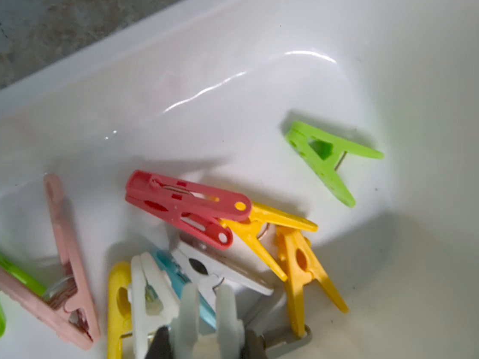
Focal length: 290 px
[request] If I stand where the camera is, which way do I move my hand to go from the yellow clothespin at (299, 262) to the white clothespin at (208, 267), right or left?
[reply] left
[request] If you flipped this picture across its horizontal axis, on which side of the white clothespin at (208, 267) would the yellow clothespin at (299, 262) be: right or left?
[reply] right
